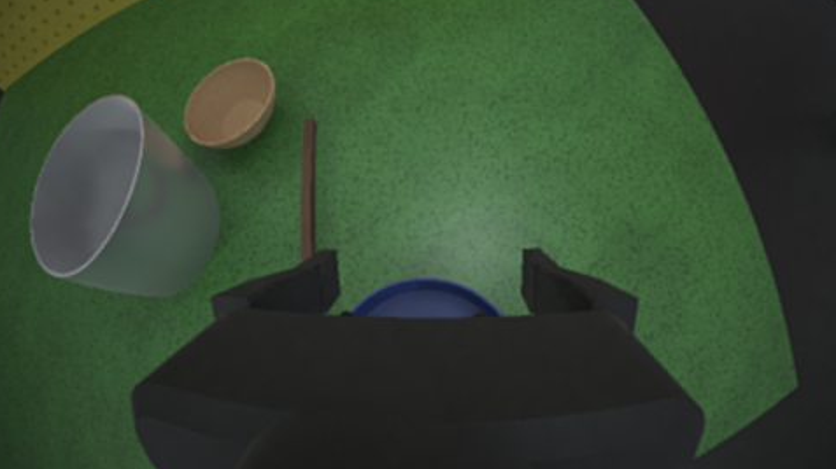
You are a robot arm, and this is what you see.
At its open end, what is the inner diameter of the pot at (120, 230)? 14 centimeters
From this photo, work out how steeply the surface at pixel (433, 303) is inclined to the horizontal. 0°
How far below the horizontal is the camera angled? 74°
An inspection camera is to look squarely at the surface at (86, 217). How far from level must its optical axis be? 4°
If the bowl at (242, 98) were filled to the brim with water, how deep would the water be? 4 centimeters
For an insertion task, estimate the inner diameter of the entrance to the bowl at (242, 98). 9 centimeters
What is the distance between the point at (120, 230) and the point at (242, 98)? 21 centimeters
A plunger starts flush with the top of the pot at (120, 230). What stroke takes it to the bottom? 12 centimeters
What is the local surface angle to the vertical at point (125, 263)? 1°
